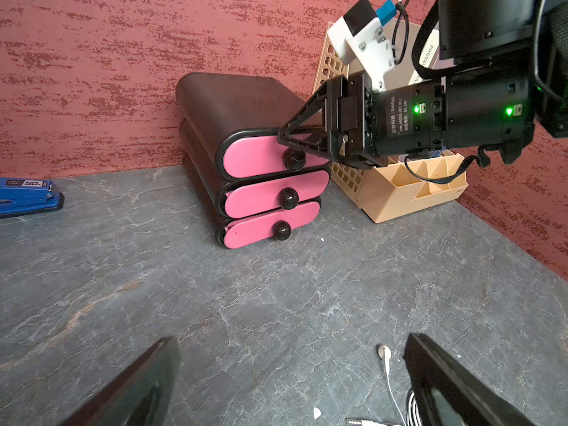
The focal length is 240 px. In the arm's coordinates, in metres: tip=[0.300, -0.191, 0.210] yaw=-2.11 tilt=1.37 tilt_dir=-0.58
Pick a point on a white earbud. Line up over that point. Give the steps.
White earbud: pixel (384, 353)
Going straight down, the gripper lands: below the picture
Gap right in the picture ≈ 0.160 m
Gap up in the picture ≈ 0.090 m
Picture right, in the arm's axes = (cos(yaw), sin(yaw)) = (cos(-2.11), sin(-2.11)) = (-0.513, -0.858)
Picture up, in the arm's axes = (-sin(yaw), cos(yaw)) = (0.858, -0.513)
Move = gap right * picture right + gap up * picture up = 0.160 * (-0.513, -0.858) + 0.090 * (0.858, -0.513) = (-0.005, -0.183) m
Goal = tip + move = (0.300, -0.191) + (-0.005, -0.183) = (0.295, -0.374) m
Distance to move = sqrt((-0.005)^2 + (-0.183)^2) = 0.183 m
Already lined up (within 0.02 m)? 0.183 >= 0.02, so no
